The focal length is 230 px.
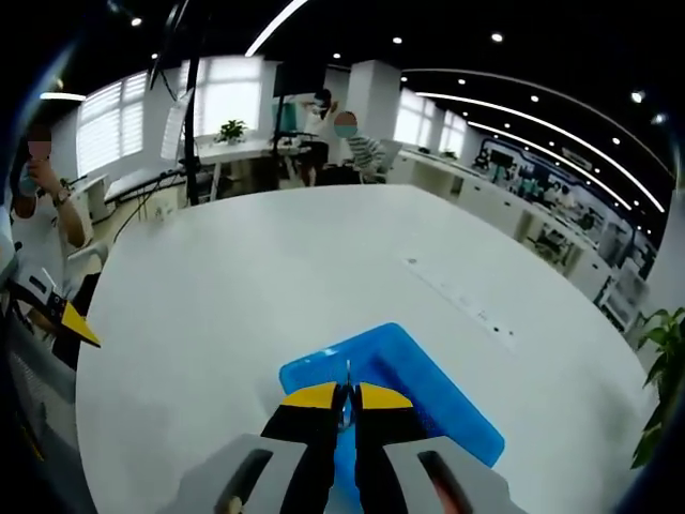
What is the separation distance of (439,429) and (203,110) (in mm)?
4440

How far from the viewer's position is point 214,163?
5.159ft

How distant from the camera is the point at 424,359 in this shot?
0.186 meters

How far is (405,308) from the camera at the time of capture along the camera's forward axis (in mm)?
312

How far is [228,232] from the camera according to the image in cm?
42.0

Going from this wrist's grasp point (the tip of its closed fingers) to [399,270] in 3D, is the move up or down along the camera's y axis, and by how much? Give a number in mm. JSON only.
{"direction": "up", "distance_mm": 66}

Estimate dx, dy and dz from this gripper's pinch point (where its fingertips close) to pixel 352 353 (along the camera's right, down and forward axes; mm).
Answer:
(3, 14, 76)

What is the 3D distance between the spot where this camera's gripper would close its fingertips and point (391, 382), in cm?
11.0

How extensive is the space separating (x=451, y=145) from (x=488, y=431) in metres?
6.309

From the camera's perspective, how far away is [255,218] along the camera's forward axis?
0.484 m

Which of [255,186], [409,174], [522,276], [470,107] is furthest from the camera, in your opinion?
[470,107]

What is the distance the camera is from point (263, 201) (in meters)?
0.574

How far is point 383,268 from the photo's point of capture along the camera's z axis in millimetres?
387

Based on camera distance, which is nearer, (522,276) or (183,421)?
(183,421)

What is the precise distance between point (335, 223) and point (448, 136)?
5.949 m

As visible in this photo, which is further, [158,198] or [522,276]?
[522,276]

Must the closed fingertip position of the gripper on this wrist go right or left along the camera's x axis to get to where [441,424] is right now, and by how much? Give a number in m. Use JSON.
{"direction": "right", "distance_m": 0.088}

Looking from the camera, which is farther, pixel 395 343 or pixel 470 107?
pixel 470 107

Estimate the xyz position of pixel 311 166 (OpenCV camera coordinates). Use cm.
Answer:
(-33.6, -107.3, 209.8)

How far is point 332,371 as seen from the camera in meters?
0.199

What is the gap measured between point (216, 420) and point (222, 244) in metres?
0.318

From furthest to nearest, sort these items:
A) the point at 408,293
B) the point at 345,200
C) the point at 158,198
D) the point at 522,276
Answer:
the point at 345,200, the point at 522,276, the point at 158,198, the point at 408,293

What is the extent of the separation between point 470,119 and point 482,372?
6.598 metres

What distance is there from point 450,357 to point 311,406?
23.1 cm

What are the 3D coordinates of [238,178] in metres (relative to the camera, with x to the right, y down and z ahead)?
(-1.338, -1.181, 2.436)

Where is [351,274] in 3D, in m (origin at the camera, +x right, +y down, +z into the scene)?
(0.010, 0.003, 0.359)

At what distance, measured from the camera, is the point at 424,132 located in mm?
4398
